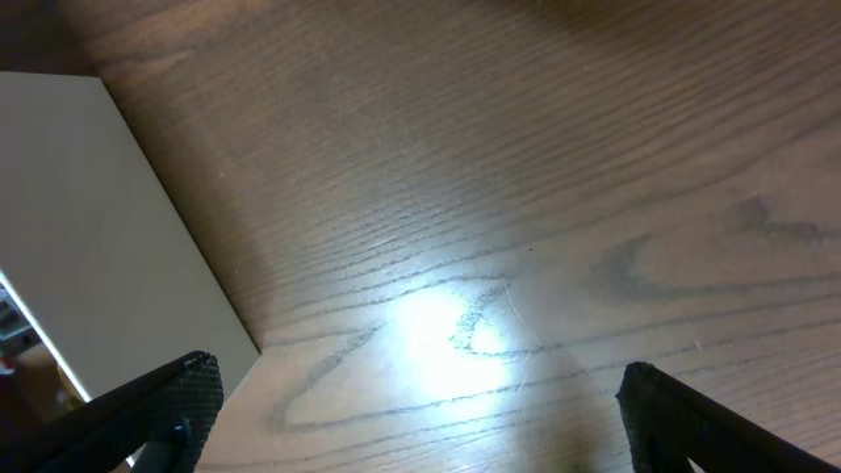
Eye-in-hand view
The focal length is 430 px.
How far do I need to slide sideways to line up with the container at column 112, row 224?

Close to 5.7 inches to the left.

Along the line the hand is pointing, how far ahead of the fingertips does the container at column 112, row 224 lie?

It's 4.4 inches.

